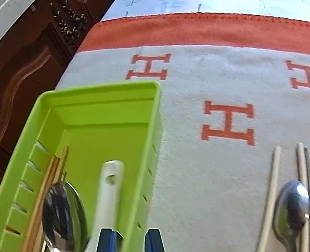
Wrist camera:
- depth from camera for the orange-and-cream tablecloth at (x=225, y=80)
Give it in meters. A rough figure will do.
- Roughly 0.26 meters from the viewpoint.
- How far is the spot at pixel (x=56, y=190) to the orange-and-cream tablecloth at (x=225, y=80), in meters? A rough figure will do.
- I'd say 0.19 meters.
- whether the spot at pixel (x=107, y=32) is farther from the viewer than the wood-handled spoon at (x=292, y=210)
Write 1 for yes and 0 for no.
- 1
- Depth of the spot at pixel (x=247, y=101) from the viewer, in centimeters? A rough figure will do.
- The camera is 24 centimeters from the spot at pixel (x=247, y=101).
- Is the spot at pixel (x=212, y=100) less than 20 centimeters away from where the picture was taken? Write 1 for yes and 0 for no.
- 0
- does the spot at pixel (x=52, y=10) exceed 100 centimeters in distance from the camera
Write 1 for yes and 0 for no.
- 0
